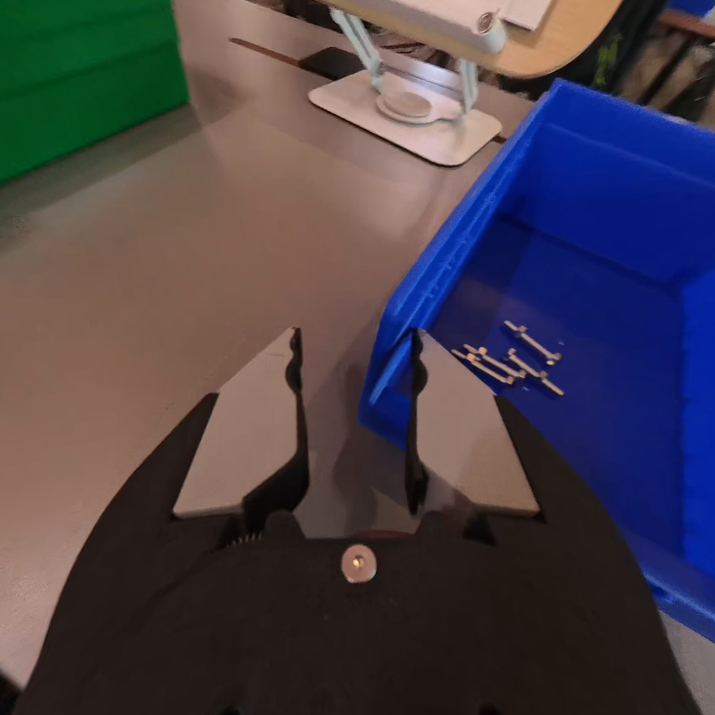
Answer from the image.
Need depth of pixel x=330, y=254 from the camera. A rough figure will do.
Roughly 25 cm from the viewpoint.
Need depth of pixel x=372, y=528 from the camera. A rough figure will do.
Roughly 16 cm from the viewpoint.
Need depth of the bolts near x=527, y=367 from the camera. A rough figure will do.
Roughly 21 cm from the viewpoint.
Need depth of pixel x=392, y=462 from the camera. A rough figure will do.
Roughly 18 cm from the viewpoint.
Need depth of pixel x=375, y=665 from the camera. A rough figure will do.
Roughly 4 cm from the viewpoint.
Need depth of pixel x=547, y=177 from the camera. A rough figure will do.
Roughly 26 cm from the viewpoint.
